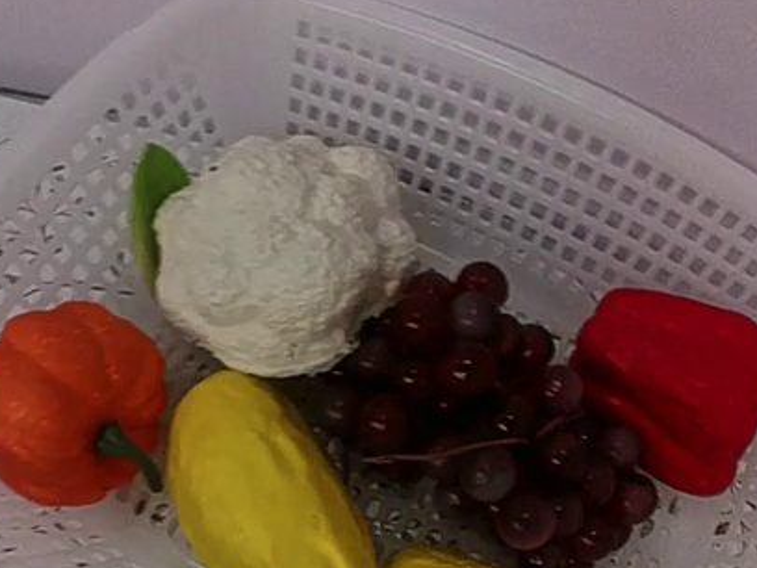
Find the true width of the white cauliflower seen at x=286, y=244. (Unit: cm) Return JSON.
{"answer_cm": 8.1}
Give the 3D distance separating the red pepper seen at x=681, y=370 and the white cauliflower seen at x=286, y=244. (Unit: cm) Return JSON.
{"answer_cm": 15.1}
